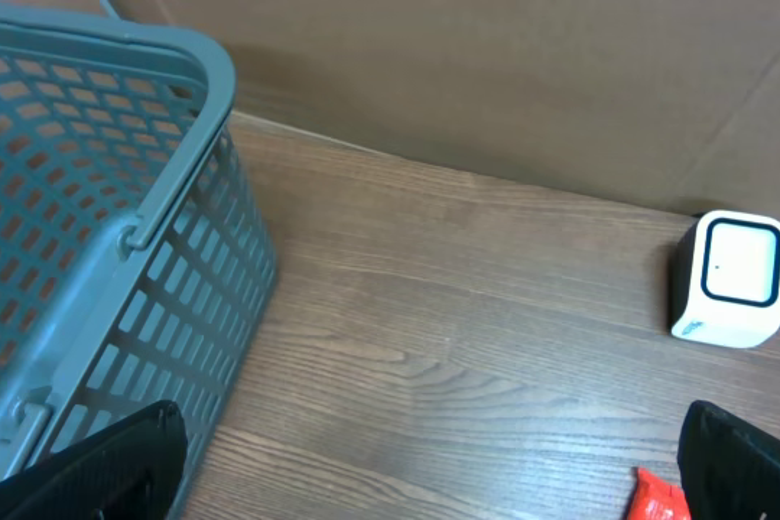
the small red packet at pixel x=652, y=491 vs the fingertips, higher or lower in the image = lower
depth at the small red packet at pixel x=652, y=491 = 0.440 meters
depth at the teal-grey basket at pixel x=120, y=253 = 0.276 meters
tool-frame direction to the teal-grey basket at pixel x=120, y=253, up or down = down
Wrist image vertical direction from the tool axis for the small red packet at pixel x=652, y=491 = down
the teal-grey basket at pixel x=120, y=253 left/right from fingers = 0.181 meters to the left
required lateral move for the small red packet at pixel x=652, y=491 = right
